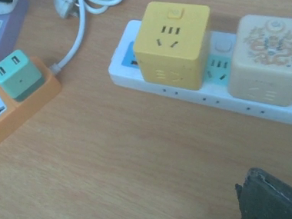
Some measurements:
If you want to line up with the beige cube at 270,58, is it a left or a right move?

Right

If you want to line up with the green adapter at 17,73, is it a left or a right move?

Left

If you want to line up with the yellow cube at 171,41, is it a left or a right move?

Right

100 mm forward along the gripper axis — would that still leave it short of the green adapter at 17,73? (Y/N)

Y

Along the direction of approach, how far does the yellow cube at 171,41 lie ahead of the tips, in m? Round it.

0.18 m

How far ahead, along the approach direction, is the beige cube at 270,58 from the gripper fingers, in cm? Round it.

15 cm

